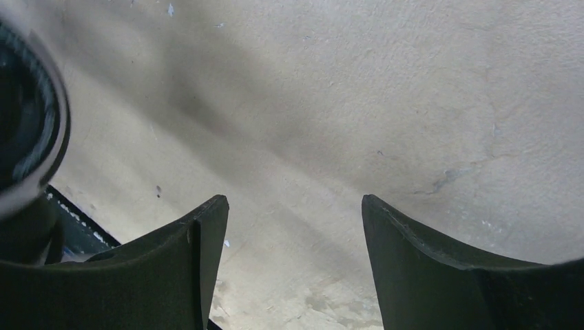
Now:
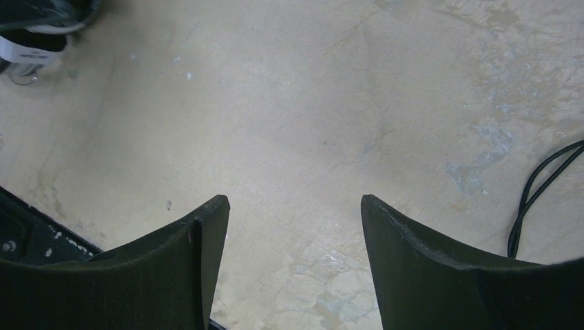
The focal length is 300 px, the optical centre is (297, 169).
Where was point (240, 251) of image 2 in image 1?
[245, 265]
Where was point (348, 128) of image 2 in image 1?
[424, 136]
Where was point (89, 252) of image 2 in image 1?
[82, 222]
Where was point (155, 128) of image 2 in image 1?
[133, 88]
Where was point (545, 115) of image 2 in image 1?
out of view
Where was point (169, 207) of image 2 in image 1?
[158, 194]
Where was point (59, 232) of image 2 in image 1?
[50, 194]
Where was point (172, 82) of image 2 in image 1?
[148, 19]
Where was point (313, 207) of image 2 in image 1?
[347, 238]
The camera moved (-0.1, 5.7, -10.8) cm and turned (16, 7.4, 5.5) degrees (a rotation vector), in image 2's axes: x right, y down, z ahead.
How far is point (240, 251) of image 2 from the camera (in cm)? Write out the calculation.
In image 1: (245, 265)
Lens distortion: small
With the camera's turn undone = (245, 265) rotated by (-16, -7.4, -5.5) degrees = (208, 383)
Parallax in y = 383 − 251 = 132 px
Pixels from centre = 383 − 169 = 214 px
Depth = (focal length × move down − pixels from centre × move ahead) / parallax = (300 × 5.7 − 214 × (-10.8)) / 132 = (1710 − (-2311.2)) / 132 = 4021.2 / 132 = 30.5 cm
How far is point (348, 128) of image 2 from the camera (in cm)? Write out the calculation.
In image 1: (424, 136)
Lens distortion: small
With the camera's turn undone = (424, 136) rotated by (-16, -7.4, -5.5) degrees = (381, 210)
Parallax in y = 210 − 128 = 82 px
Pixels from centre = 210 − 169 = 41 px
Depth = (focal length × move down − pixels from centre × move ahead) / parallax = (300 × 5.7 − 41 × (-10.8)) / 82 = (1710 − (-442.8)) / 82 = 2152.8 / 82 = 26.3 cm
